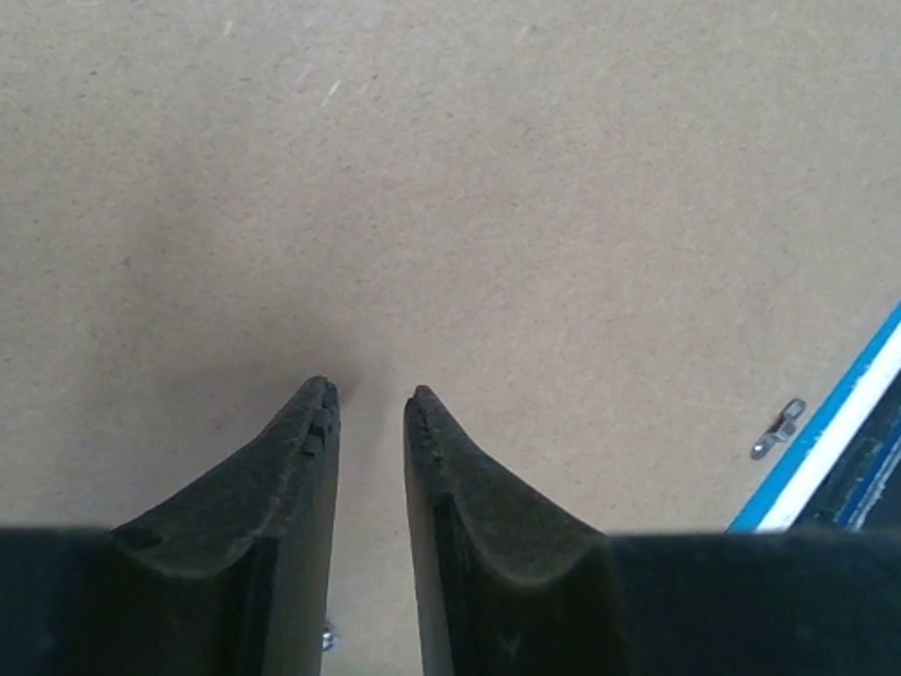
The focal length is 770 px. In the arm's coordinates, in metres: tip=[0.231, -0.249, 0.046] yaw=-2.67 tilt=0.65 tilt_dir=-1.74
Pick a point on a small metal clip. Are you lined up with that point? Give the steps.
Small metal clip: pixel (785, 427)
Going straight down, the gripper lands at: (335, 358)
Gap right in the picture ≈ 0.149 m
Gap up in the picture ≈ -0.052 m
Picture right, in the arm's axes = (cos(yaw), sin(yaw)) = (cos(-2.67), sin(-2.67)) = (-0.891, -0.454)
Picture up, in the arm's axes = (-sin(yaw), cos(yaw)) = (0.454, -0.891)
Move = gap right × picture right + gap up × picture up = 0.149 × (-0.891, -0.454) + (-0.052) × (0.454, -0.891) = (-0.156, -0.021) m
New position = tip + move = (0.231, -0.249) + (-0.156, -0.021) = (0.075, -0.270) m
Distance to move = √((-0.156)² + (-0.021)²) = 0.157 m
Lined up (within 0.02 m)? 0.157 ≥ 0.02, so no
